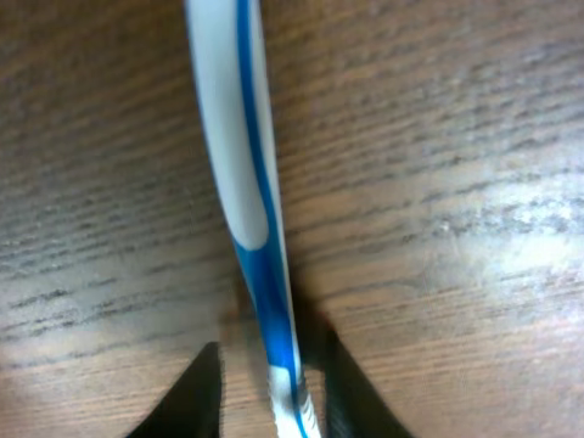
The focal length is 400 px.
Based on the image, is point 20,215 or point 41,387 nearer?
point 20,215

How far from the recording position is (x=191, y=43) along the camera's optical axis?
0.06m

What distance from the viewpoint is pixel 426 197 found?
0.08 metres

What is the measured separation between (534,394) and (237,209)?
91 mm

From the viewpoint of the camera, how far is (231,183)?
0.07 m

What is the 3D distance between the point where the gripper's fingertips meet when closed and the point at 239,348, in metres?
0.008

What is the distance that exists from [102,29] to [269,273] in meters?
0.05

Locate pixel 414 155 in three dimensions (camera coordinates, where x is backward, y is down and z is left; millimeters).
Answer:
(-72, -11, -22)

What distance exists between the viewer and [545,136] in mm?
70

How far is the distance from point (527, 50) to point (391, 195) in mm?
31

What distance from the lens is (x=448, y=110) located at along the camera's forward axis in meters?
0.07

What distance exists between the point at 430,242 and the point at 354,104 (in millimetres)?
33

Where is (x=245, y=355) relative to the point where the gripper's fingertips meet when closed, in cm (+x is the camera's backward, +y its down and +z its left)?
(-0.7, 0.1, 0.5)

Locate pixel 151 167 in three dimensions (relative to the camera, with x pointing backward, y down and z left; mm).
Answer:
(-75, -10, 28)

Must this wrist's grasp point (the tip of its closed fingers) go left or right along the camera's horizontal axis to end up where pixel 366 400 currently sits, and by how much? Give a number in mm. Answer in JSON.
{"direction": "right", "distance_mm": 20}

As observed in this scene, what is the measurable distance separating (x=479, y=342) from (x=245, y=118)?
0.08m

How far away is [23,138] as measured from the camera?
0.07 metres

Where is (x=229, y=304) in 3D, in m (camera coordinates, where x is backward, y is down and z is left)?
(-0.093, 0.020, 0.015)

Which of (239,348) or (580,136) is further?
(239,348)

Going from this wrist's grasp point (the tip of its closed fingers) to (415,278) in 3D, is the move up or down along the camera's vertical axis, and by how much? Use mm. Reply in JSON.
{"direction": "up", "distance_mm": 22}

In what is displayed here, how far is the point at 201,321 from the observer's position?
3.77 inches

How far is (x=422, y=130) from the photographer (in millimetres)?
70

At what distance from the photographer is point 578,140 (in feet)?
0.23

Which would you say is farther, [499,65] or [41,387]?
[41,387]

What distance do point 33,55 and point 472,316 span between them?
103 millimetres
